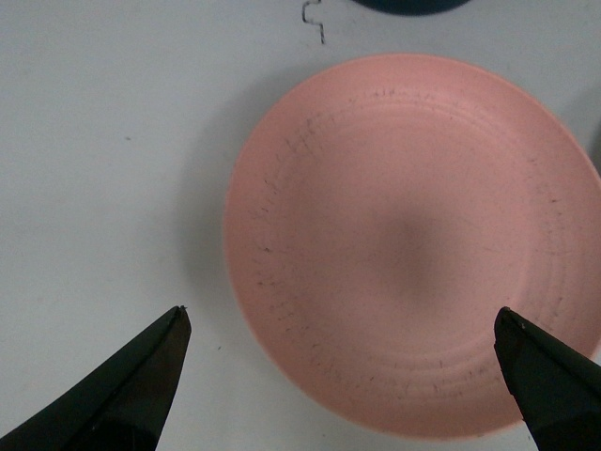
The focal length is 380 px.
[request] How much distance separates the camera from the pink plate at <413, 244>?
[reply] 0.231 metres
[request] Find the distance between point <526, 62> and the camera.
[reply] 0.274 metres
[request] Can you tell me whether point <254, 275> or point <488, 178> is closer to the camera?
[reply] point <254, 275>
[request] What's the distance from my viewpoint to point <281, 123>?
[reply] 0.227 metres
[request] Checking: how far is point <306, 237> from my camera right now?
[reply] 0.230 metres
[request] Range to point <457, 142>?
[reply] 0.252 metres
[request] How far does the camera sit from point <161, 271>?
[reply] 0.225 metres
